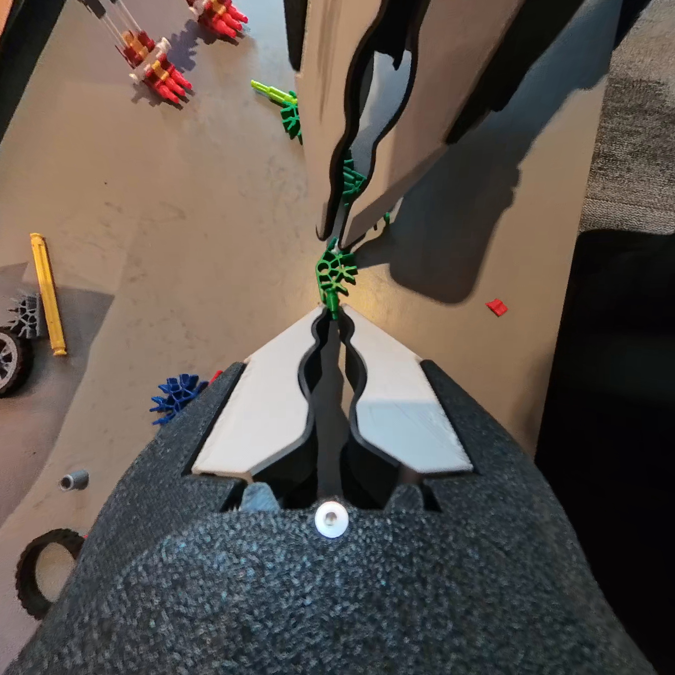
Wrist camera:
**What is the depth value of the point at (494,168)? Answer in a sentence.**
The point at (494,168) has a depth from the camera of 164mm.

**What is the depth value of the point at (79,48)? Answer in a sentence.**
The point at (79,48) has a depth from the camera of 210mm.

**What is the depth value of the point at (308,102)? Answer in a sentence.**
The point at (308,102) has a depth from the camera of 109mm.

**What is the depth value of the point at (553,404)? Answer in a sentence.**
The point at (553,404) has a depth from the camera of 167mm.

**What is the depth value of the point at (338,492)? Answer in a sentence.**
The point at (338,492) has a depth from the camera of 153mm.

